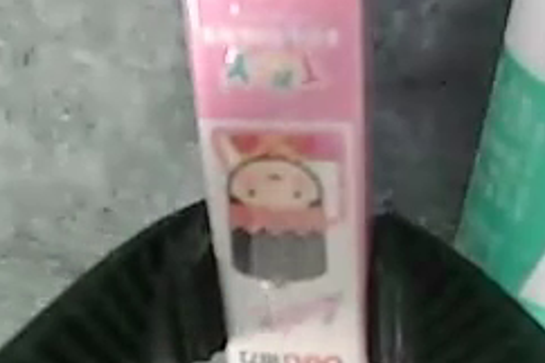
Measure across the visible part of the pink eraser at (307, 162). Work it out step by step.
Real span ~ 1.8 cm
Edges: (201, 164), (367, 162)
Apparent span = sqrt((367 - 201)**2 + (164 - 162)**2) = 166 px
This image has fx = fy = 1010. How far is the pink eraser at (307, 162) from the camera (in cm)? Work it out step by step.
Distance = focal length * real span / apparent span = 1010 * 1.8 / 166 = 11.0 cm
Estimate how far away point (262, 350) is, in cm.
12.4
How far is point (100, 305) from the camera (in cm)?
10.9
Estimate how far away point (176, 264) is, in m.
0.117
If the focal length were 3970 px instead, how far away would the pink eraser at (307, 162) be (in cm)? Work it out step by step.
Distance = focal length * real span / apparent span = 3970 * 1.8 / 166 = 43.0 cm
